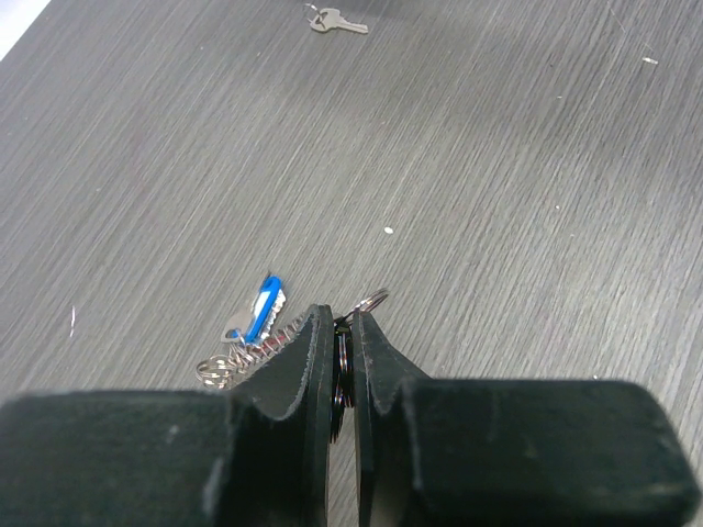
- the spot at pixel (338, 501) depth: 22 cm
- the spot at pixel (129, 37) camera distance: 42 cm
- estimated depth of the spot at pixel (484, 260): 24 cm
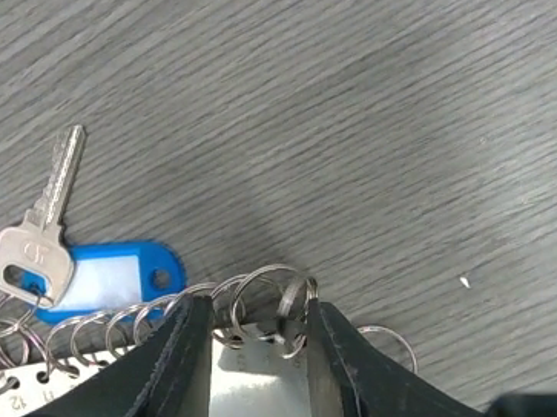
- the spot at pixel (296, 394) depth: 16 cm
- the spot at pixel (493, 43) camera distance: 15 cm
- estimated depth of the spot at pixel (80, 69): 17 cm
